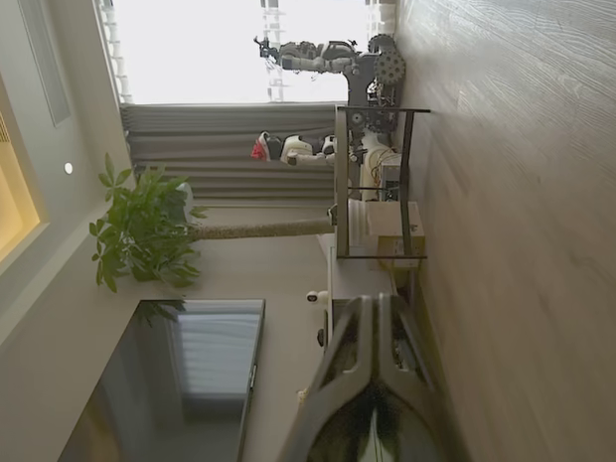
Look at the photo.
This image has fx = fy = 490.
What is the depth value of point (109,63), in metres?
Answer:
3.972 metres
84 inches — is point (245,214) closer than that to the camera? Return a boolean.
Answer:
false
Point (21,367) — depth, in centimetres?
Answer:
297.8 centimetres
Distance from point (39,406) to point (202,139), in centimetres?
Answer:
219.3 centimetres
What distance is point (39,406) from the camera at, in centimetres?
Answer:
269.4 centimetres
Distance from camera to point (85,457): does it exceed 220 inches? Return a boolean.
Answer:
false
